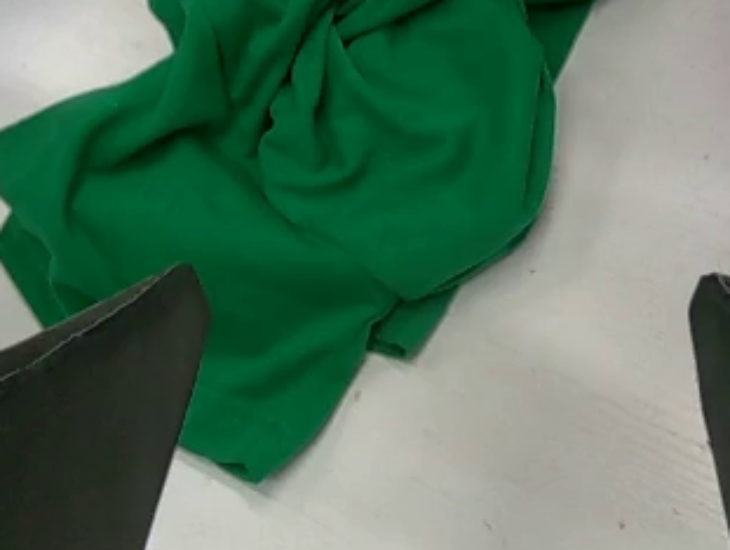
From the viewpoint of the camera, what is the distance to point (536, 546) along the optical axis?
0.919ft

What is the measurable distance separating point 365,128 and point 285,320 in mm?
69

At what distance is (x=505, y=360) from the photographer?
0.30 metres

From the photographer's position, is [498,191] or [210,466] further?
[210,466]

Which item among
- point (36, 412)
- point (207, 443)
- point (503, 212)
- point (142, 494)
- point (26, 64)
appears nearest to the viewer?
point (36, 412)

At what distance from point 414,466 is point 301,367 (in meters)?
0.05

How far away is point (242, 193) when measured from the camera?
12.59 inches

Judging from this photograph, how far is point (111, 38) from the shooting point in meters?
0.42

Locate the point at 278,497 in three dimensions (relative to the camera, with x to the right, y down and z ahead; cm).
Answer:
(-2.7, 7.2, 31.4)

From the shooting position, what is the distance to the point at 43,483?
10.7 centimetres

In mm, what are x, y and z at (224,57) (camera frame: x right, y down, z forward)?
(-47, -74, 314)

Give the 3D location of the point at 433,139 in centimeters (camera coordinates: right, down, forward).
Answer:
(2.3, -4.5, 30.2)

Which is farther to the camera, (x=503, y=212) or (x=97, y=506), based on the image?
(x=503, y=212)

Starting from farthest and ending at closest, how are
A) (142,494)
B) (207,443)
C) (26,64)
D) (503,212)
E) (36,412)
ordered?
1. (26,64)
2. (207,443)
3. (503,212)
4. (142,494)
5. (36,412)

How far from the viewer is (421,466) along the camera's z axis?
0.987 ft

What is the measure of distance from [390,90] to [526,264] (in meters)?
0.07

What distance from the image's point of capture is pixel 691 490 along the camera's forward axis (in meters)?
0.27

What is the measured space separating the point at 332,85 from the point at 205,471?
0.451ft

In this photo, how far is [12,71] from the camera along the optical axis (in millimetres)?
429

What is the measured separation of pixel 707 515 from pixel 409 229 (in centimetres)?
12.7

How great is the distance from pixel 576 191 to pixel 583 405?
7.5cm

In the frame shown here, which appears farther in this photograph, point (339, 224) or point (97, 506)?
point (339, 224)

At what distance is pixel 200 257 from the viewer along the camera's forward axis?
0.31m
